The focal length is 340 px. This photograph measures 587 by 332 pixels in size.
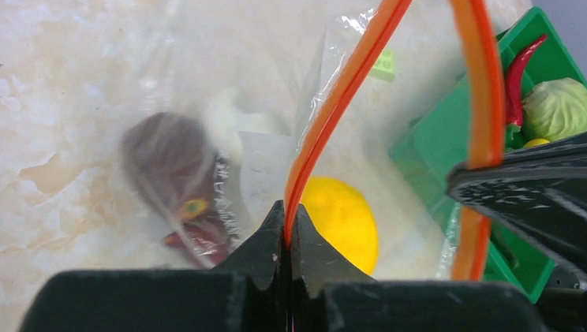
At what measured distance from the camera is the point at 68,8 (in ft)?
0.975

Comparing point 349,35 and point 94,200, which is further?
point 349,35

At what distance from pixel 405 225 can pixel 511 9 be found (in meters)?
0.470

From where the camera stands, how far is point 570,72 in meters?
0.532

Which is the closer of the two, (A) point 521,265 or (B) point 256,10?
(B) point 256,10

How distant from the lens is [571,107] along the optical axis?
0.466 meters

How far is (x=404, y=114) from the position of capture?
443 millimetres

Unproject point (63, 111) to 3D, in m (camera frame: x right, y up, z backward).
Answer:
(-0.193, 0.046, -0.280)

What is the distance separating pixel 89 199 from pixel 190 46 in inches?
6.75

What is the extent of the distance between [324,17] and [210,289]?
0.434 m

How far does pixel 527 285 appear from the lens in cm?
39.5

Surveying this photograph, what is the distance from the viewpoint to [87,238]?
0.886ft

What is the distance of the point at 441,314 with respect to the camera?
31 mm

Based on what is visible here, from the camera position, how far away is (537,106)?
0.485 meters

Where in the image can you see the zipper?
[343, 89]

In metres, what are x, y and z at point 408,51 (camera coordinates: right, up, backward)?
(0.157, 0.157, -0.468)

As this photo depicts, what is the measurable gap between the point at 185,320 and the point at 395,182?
40.8 cm

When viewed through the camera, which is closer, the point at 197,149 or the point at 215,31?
the point at 197,149
